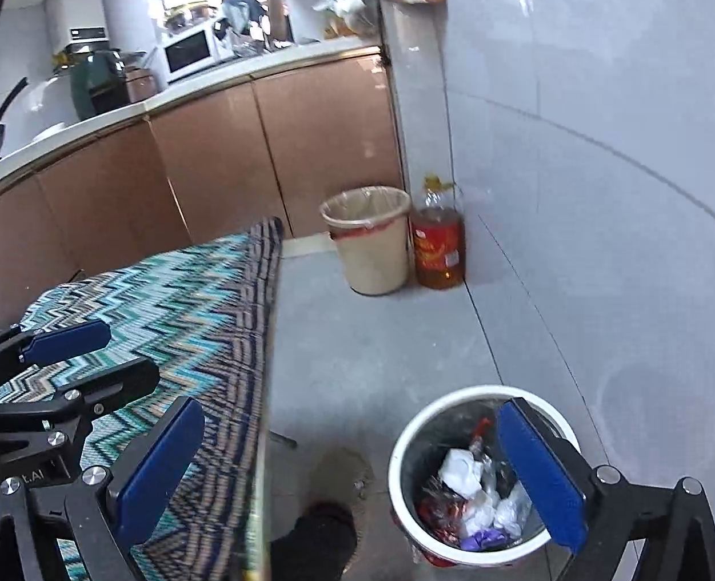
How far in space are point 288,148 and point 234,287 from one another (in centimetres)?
90.8

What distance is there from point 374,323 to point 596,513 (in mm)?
980

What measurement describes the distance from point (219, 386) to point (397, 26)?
975 millimetres

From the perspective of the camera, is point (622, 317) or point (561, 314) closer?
point (622, 317)

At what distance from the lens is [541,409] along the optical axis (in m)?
0.410

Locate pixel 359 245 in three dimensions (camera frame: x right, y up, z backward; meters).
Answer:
(0.007, 0.129, -1.010)

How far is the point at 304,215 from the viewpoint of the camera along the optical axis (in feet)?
4.315

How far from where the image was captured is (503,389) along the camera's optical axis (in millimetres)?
448

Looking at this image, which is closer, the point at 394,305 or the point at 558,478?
the point at 558,478

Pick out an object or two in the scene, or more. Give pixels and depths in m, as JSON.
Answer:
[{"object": "tiled wall", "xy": [614, 160], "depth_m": 0.256}, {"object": "oil bottle", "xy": [439, 240], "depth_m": 1.006}, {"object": "white bin", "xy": [414, 440], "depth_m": 0.433}, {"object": "white microwave", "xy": [188, 52], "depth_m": 1.319}, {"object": "trash", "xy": [471, 492], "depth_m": 0.432}, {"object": "beige pail", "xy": [374, 246], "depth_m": 1.005}]

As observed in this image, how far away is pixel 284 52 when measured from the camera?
94.9 cm

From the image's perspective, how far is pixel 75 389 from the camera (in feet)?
0.348

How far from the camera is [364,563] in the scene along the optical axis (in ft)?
1.622

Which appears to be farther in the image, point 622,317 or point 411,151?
point 411,151

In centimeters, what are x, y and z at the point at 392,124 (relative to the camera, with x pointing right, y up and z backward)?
(12.1, 56.8, -110.7)

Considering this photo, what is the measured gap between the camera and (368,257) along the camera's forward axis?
1035mm

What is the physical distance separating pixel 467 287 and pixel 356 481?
2.282 ft

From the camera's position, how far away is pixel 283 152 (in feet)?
3.835
